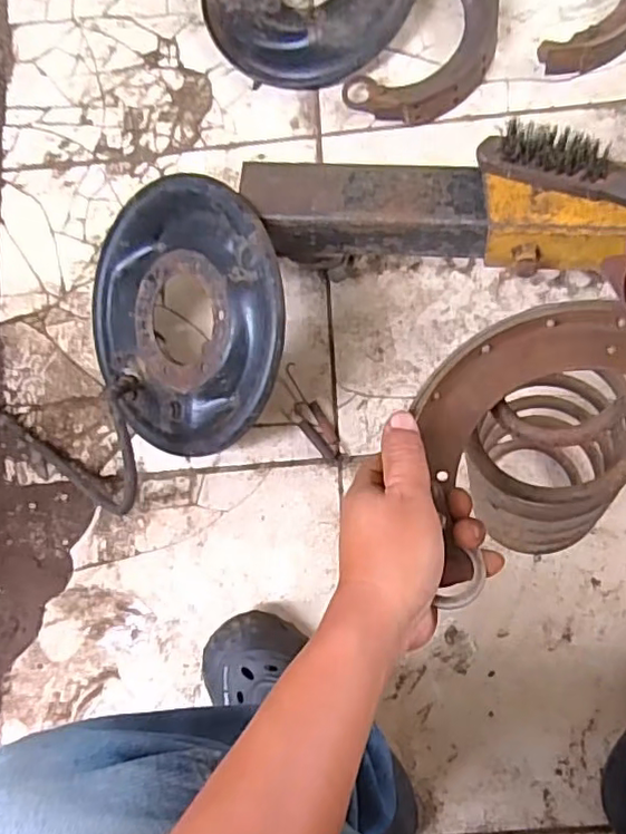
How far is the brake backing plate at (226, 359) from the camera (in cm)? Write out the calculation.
Edge pixels: (188, 174), (188, 458)
True size ≈ 29.1 cm
Size in the image = 458 − 174 = 284 px
Focal length ≈ 650 px
Distance from the camera = focal length × true size ÷ size in the image = 650 × 29.1 ÷ 284 = 66.6 cm
